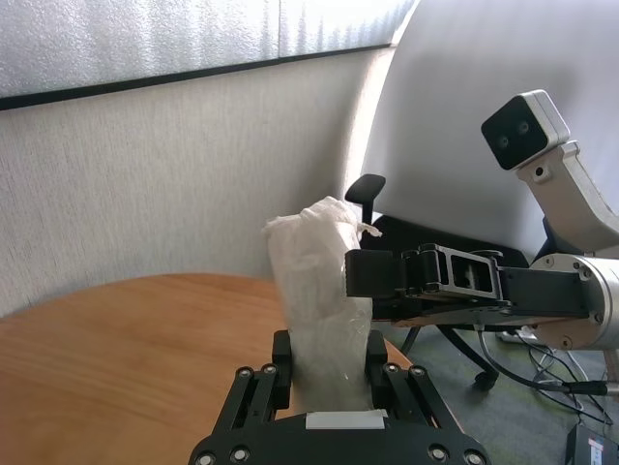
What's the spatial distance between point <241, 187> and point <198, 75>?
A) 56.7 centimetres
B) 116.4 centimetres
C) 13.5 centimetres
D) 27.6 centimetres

D

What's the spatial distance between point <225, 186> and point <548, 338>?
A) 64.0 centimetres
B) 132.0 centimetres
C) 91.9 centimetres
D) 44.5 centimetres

A

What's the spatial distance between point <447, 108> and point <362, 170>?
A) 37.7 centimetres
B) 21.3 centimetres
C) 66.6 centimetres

A

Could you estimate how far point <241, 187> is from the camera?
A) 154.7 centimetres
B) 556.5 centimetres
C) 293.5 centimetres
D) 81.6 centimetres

D

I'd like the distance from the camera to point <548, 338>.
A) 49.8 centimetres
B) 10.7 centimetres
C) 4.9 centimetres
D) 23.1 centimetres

D

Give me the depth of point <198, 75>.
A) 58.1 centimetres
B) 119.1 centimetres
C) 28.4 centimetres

A

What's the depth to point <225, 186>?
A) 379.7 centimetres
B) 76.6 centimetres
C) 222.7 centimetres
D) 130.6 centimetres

B

